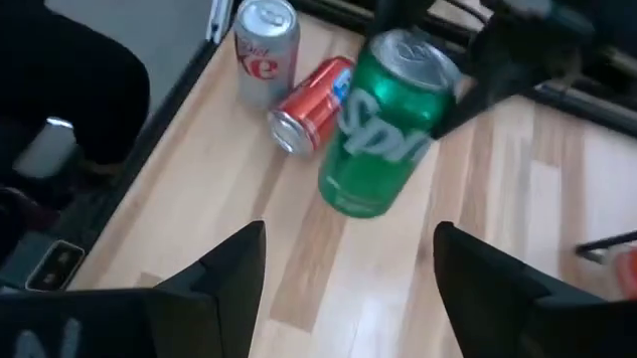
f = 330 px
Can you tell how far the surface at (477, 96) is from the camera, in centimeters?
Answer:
17.7
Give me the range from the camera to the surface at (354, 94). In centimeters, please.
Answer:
19.9
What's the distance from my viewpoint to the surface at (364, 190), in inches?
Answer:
9.3
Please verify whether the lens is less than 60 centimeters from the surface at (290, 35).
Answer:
Yes.
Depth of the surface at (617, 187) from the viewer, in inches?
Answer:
17.9
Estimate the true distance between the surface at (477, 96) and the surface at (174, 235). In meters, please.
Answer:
0.303
